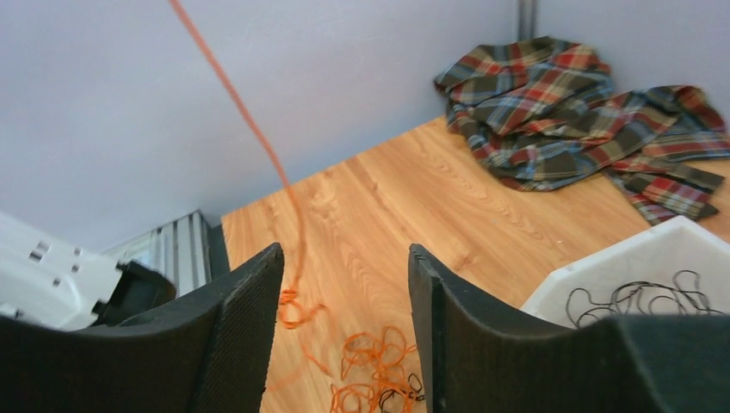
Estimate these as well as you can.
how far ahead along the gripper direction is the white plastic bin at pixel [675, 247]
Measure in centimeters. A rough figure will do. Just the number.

11

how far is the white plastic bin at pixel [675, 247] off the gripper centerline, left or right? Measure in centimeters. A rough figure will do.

30 to the right

